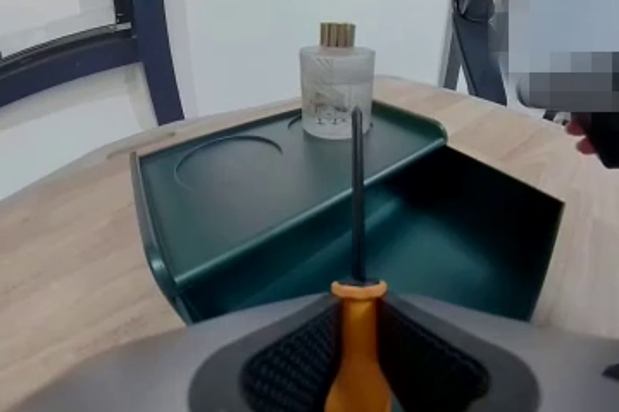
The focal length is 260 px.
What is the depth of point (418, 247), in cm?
20.1
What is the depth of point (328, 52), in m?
0.19
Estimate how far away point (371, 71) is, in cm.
21.5
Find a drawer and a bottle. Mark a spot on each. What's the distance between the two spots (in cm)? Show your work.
Drawer: at (464, 238), depth: about 20.6 cm
Bottle: at (338, 88), depth: about 20.3 cm
Difference in the image plane: about 16.3 cm
Depth difference = 20.6 - 20.3 = 0.3 cm
Straight-line distance = sqrt(difference in the image plane^2 + depth difference^2) = sqrt(16.3^2 + 0.3^2) = 16.3 cm
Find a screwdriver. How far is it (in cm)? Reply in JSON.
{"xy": [357, 393], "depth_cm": 9.6}
